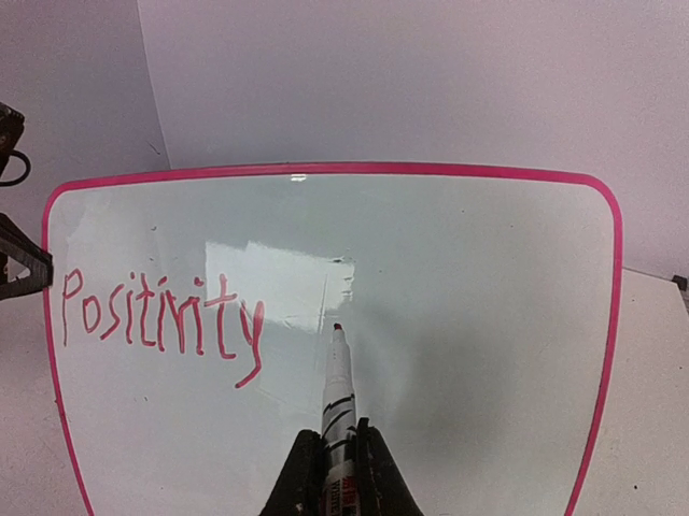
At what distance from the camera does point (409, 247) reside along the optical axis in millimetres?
172

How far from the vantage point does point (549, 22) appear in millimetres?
363

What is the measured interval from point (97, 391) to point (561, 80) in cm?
60.0

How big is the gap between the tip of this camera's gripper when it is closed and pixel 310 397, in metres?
0.088

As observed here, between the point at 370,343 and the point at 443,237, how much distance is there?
61 millimetres

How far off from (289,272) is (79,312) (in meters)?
0.138

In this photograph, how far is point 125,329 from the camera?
186mm

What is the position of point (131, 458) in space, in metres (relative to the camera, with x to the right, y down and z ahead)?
(-0.131, 0.127, 0.188)

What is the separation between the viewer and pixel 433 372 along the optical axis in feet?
0.563

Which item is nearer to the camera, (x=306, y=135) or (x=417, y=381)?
(x=417, y=381)

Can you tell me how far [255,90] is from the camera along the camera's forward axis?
2.128 ft

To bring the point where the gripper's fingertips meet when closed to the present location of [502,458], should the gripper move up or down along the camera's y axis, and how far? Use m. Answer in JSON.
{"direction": "down", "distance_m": 0.056}

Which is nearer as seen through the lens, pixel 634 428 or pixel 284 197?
pixel 284 197

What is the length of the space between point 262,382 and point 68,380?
0.139 m

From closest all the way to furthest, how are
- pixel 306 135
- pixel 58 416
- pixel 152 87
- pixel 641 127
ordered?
pixel 58 416
pixel 641 127
pixel 306 135
pixel 152 87

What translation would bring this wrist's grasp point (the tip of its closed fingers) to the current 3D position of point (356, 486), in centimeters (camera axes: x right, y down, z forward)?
(0.2, -0.1, -2.3)

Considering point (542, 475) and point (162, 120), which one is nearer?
point (542, 475)

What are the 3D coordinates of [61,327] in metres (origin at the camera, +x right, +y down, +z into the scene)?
(-0.176, 0.044, 0.190)

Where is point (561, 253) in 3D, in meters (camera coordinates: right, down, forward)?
(0.113, -0.003, 0.163)

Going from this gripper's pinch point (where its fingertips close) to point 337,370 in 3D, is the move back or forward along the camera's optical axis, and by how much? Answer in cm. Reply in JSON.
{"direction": "forward", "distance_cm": 2.4}

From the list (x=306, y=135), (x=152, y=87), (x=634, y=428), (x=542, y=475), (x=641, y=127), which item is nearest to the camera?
(x=542, y=475)

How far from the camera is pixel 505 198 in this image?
0.166m

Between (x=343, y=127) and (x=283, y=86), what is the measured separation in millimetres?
138

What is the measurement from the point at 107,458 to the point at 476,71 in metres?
0.594

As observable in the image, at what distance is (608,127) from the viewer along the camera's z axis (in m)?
0.400

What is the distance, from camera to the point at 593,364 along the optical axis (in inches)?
6.30

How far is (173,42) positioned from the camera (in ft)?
2.155
